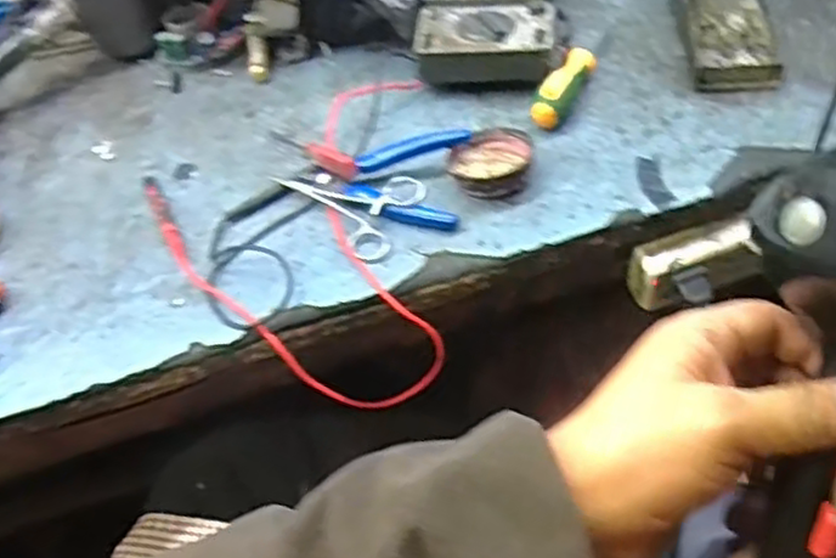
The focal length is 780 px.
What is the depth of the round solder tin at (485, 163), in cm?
56.7
